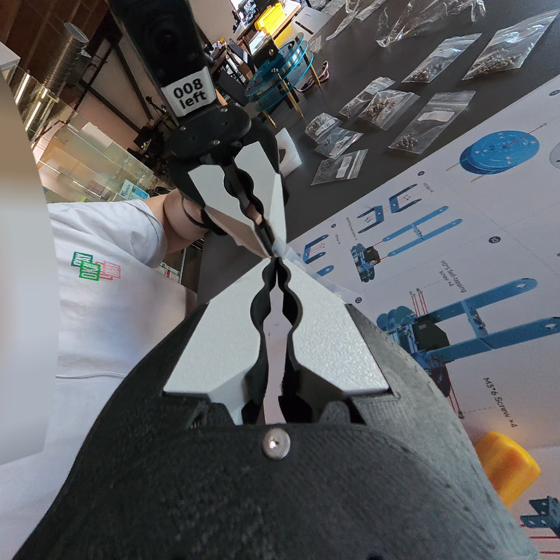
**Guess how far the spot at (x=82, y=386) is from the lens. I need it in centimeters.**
23.5

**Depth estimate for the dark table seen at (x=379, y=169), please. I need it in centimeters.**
23.7

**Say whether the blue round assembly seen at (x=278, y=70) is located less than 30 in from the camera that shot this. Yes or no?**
yes

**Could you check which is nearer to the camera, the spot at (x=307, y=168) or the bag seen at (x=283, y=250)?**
bag seen at (x=283, y=250)

